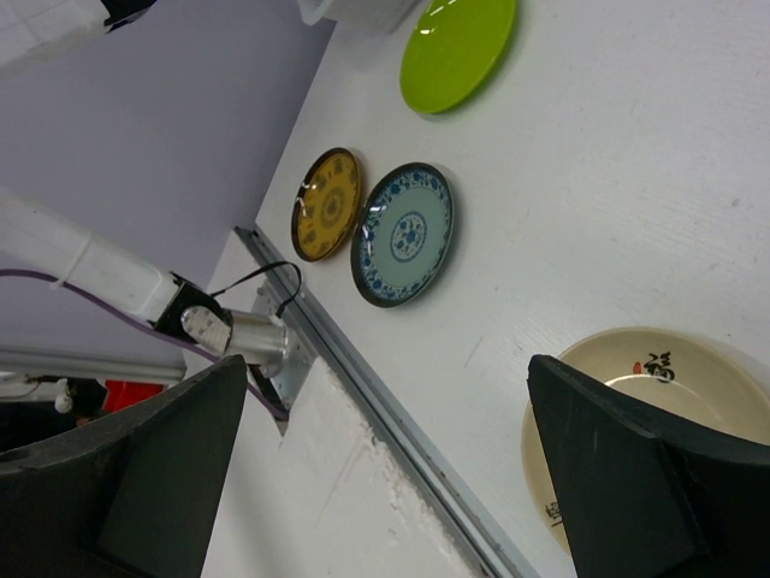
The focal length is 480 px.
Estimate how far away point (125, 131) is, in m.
0.680
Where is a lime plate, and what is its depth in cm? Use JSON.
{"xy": [457, 49], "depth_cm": 47.9}
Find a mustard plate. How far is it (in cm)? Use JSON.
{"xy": [323, 202], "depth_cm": 62.4}
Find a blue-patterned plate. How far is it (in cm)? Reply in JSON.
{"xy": [403, 233], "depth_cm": 48.6}
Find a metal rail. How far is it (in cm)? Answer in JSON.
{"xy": [397, 422], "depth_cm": 44.4}
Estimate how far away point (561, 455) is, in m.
0.121
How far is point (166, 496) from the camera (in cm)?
9.6
